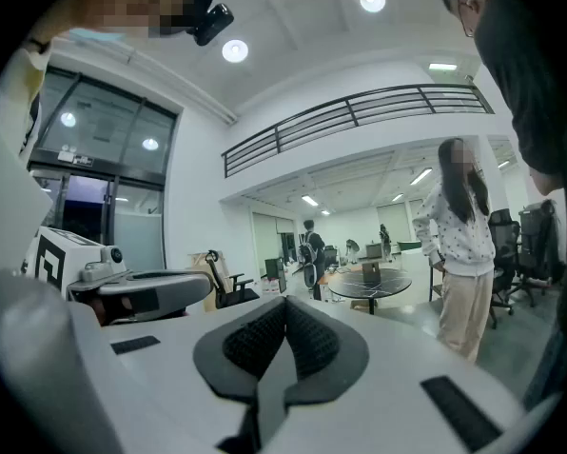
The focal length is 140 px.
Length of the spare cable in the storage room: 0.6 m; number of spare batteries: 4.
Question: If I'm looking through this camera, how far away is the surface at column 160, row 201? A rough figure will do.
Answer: 2.5 m

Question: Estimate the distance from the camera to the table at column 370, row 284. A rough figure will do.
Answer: 1.2 m

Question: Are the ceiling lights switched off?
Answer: No, they're on.

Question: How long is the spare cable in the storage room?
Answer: The spare cable in the storage room is 0.6 m long.

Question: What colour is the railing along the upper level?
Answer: Black

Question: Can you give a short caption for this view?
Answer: A fisheye view past a gripper into a bright, white-walled office with people, a round table and an upper balcony.

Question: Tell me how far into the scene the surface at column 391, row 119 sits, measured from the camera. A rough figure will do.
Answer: 1.7 m

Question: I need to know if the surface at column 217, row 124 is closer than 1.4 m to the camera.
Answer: No

